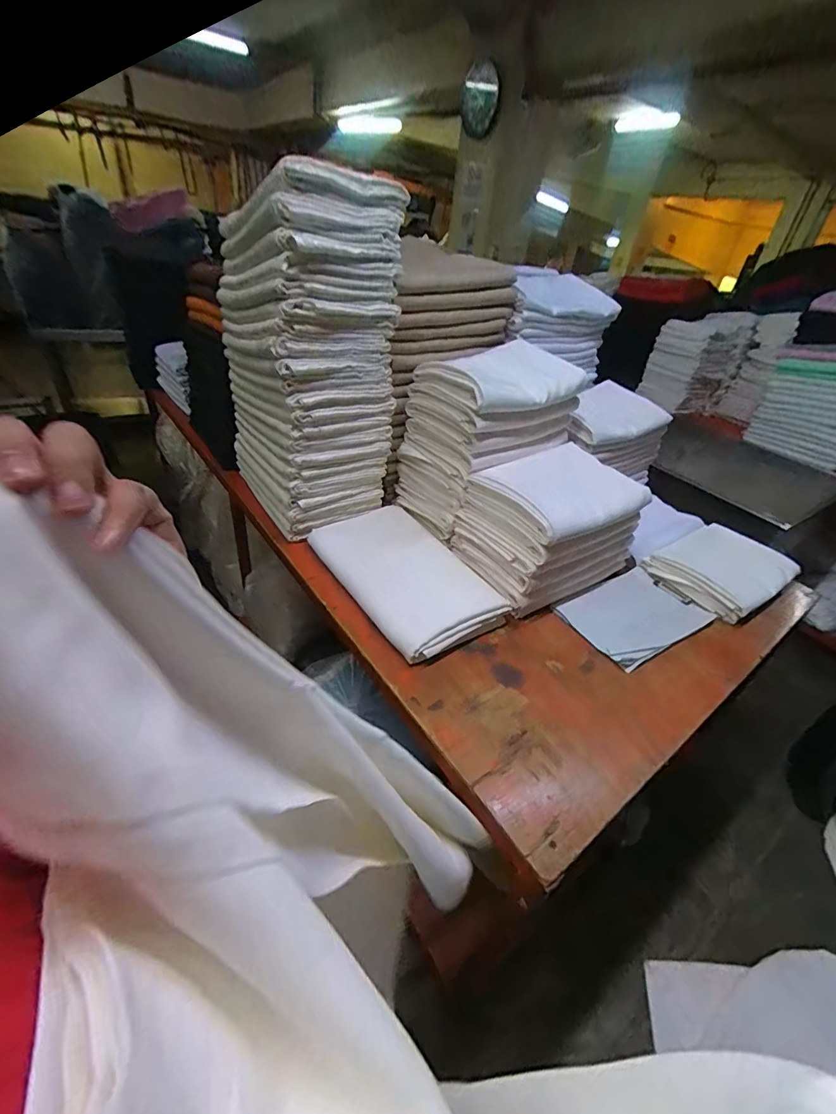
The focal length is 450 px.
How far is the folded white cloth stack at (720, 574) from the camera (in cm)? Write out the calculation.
Edges: (642, 562), (799, 572)
Physical size ≈ 41.3 cm
Size in the image = √((799 − 642)² + (572 − 562)²) = 157 px
Distance from the camera = focal length × physical size / size in the image = 450 × 41.3 / 157 = 118.4 cm
